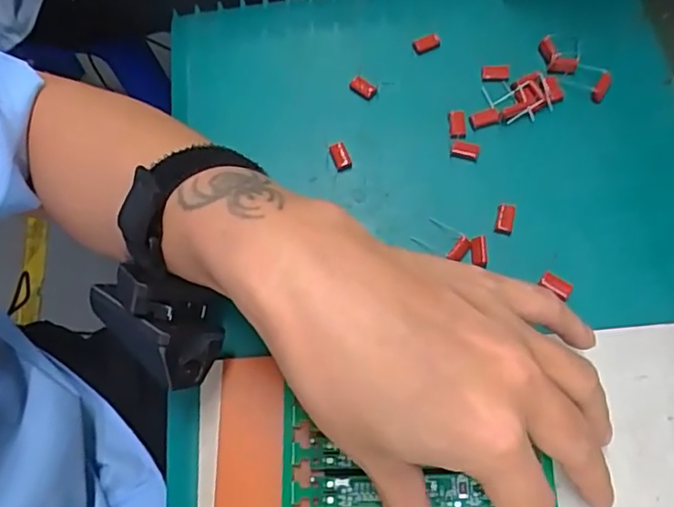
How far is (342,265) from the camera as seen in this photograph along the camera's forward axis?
0.656 feet

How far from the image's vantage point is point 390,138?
33.9cm

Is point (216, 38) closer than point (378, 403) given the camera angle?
No

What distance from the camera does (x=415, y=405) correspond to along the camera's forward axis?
191 millimetres

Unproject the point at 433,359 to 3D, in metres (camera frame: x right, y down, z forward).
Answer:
(0.032, 0.035, 0.194)

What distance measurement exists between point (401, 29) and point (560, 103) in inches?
4.34

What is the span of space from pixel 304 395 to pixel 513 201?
17.9 centimetres

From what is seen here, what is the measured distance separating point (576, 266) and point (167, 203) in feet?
0.693

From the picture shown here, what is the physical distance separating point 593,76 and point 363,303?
0.784 feet

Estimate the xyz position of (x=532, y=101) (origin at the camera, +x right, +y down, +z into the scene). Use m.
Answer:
(0.114, -0.088, 0.339)

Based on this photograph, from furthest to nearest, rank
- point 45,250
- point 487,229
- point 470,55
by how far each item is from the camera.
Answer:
point 45,250 > point 470,55 > point 487,229

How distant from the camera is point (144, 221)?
242mm

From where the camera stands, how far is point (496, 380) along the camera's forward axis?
0.653ft

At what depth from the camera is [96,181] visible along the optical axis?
0.937 feet

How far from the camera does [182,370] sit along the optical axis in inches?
9.97

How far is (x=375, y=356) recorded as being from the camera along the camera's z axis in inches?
7.54

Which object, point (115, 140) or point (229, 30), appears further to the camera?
point (229, 30)

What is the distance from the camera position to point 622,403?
28.3 centimetres

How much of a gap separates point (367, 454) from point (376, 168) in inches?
6.84

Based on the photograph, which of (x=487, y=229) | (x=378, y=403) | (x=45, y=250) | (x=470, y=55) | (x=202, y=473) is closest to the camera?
(x=378, y=403)

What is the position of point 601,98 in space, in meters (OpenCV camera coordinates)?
(0.155, -0.091, 0.342)

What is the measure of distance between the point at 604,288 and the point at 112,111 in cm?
27.2
